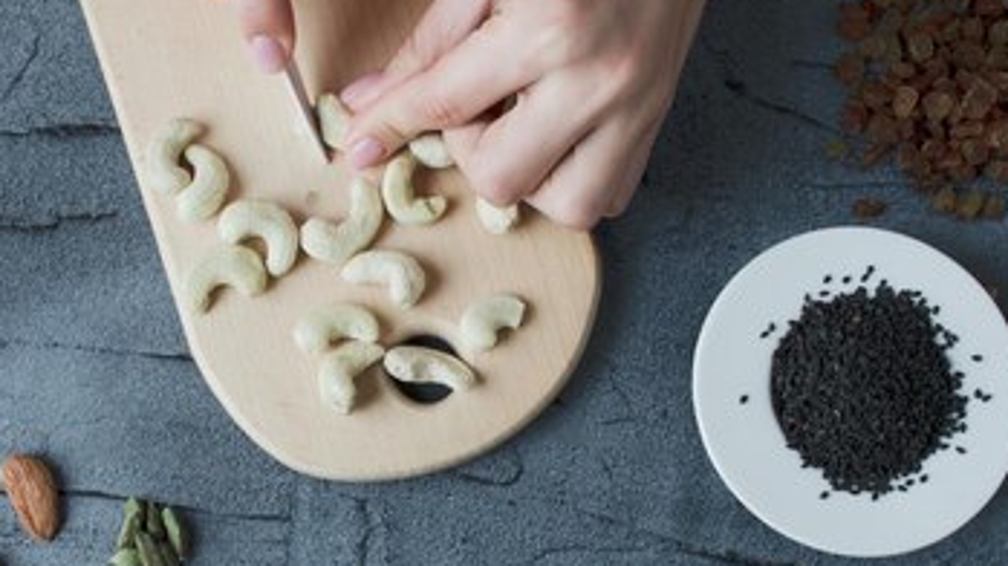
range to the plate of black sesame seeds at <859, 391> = 77.1 centimeters
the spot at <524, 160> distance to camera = 73.4 centimeters
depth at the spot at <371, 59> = 78.5 centimeters
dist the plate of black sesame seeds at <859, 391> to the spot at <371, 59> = 17.1 centimeters
